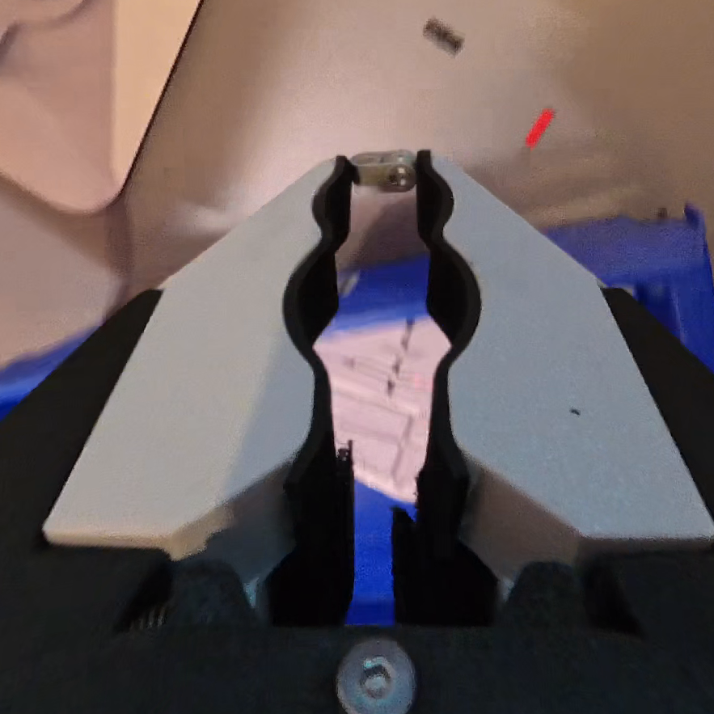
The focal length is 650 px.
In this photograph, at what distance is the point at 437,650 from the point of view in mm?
56

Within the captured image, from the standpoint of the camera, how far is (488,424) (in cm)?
7.6

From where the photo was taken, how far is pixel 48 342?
359 mm

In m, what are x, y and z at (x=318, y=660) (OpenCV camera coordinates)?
(-0.003, 0.022, 0.056)

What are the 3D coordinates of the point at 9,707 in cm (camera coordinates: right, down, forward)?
(-2.5, 2.5, 5.5)

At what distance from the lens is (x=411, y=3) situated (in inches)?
9.41

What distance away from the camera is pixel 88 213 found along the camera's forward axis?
1.041ft

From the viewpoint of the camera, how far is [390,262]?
29.3 cm

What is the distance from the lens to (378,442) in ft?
1.088

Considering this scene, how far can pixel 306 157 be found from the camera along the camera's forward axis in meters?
0.279

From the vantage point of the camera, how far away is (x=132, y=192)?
0.307 m
